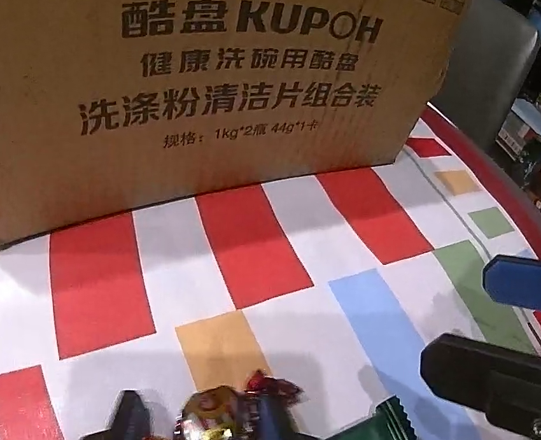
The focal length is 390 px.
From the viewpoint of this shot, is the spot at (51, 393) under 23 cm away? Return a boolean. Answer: True
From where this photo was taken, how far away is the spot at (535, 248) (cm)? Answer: The spot at (535, 248) sits about 23.4 cm away.
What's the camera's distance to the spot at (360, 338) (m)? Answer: It's 0.150 m away.
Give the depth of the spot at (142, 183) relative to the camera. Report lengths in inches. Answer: Approximately 6.1 in.
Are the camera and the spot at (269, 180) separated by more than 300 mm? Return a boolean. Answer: False
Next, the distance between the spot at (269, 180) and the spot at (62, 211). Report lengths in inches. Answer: Around 3.9 in.
